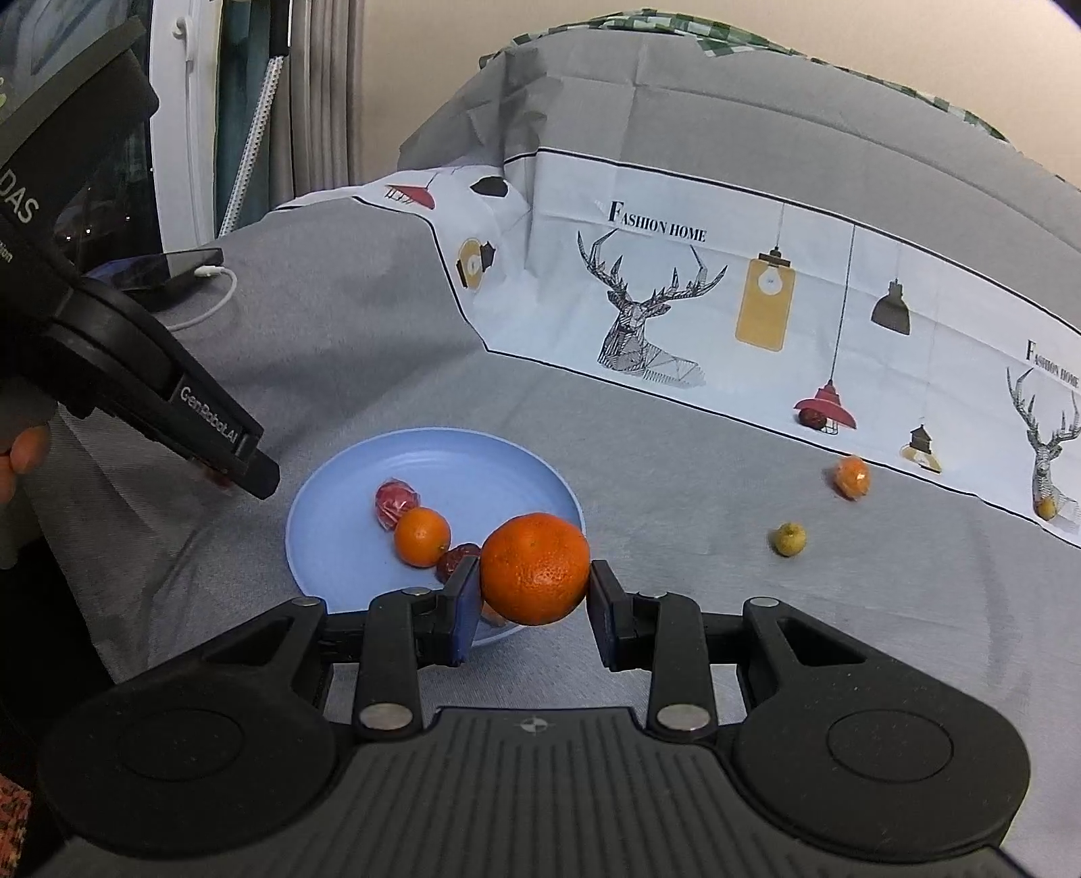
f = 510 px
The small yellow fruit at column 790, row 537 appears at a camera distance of 35.4 centimetres.
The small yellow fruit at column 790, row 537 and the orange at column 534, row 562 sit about 30.0 centimetres from each other.
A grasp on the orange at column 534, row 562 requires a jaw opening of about 2.9 centimetres.
